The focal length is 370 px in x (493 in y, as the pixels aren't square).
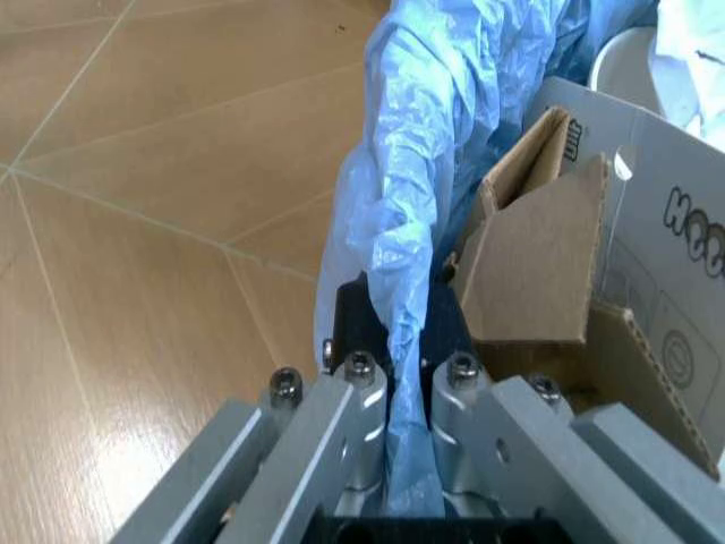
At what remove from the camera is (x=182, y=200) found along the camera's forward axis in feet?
1.226

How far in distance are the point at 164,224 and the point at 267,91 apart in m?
0.191

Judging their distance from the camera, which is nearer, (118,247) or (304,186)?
(118,247)

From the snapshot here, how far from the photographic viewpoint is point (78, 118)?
376mm

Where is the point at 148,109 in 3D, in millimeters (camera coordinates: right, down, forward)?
(-234, -137, 405)

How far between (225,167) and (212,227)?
6.2cm

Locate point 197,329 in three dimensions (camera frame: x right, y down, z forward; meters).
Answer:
(-0.146, 0.037, 0.328)

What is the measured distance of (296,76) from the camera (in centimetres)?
49.1

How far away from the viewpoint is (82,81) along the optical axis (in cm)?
39.4

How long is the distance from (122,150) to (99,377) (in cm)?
18.3

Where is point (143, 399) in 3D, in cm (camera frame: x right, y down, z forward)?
(-17.5, 7.6, 29.5)

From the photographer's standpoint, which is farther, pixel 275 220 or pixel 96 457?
pixel 275 220

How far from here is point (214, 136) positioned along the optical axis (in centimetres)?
41.5

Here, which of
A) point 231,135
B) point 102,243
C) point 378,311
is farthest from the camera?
point 231,135

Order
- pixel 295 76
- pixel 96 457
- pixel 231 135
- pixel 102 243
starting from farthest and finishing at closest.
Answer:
pixel 295 76
pixel 231 135
pixel 102 243
pixel 96 457

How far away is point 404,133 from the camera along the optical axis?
0.116 m

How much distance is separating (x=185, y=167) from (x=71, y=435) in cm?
21.3

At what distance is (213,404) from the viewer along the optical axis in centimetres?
30.7

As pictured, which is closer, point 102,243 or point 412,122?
point 412,122

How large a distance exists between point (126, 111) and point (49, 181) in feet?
0.309

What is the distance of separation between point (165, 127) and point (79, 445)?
25.3 cm

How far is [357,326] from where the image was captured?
10.6 cm

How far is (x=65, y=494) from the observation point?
25.9cm
